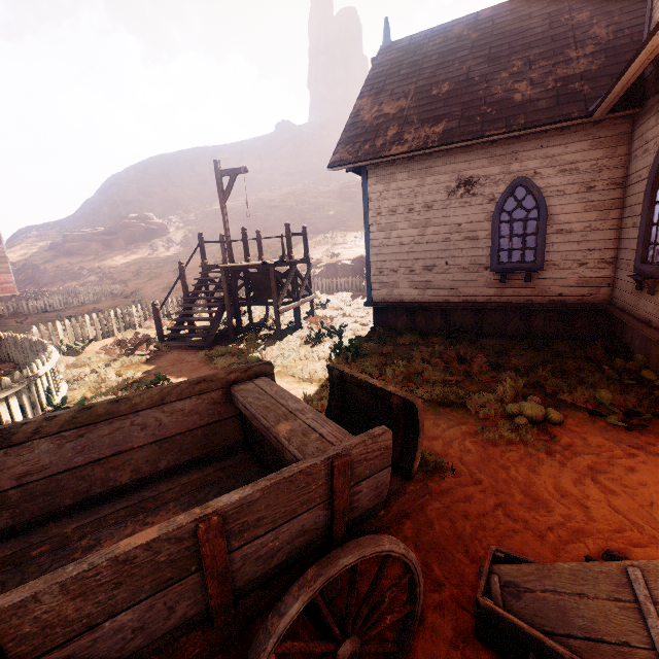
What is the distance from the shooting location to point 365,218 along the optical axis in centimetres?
980

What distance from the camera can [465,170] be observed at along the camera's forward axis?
8383 mm

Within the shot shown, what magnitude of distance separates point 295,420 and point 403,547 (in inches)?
37.0

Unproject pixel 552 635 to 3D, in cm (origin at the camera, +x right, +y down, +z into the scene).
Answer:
(140, 192, 206)

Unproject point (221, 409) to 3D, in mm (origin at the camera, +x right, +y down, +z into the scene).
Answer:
(-929, 689, 2846)

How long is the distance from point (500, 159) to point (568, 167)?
145cm

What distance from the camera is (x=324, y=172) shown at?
6391 cm

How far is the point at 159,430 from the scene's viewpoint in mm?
2586

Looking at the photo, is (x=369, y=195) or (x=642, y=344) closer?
(x=642, y=344)

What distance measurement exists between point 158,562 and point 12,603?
0.39 metres

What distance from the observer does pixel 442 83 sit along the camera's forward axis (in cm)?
960

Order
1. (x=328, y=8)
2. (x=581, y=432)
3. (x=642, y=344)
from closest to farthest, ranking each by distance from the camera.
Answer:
(x=581, y=432) → (x=642, y=344) → (x=328, y=8)

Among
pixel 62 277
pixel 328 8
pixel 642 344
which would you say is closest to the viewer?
pixel 642 344

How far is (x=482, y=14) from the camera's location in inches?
439

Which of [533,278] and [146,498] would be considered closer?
[146,498]

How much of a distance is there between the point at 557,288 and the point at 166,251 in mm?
46855

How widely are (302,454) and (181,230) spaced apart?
56.8 meters

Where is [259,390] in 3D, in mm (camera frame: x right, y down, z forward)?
(-564, 497, 2672)

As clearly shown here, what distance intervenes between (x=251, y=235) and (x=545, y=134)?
144 feet

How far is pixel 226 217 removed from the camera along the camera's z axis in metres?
10.4

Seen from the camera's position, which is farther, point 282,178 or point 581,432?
point 282,178

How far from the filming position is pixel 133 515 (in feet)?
7.21

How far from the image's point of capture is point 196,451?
2707 millimetres
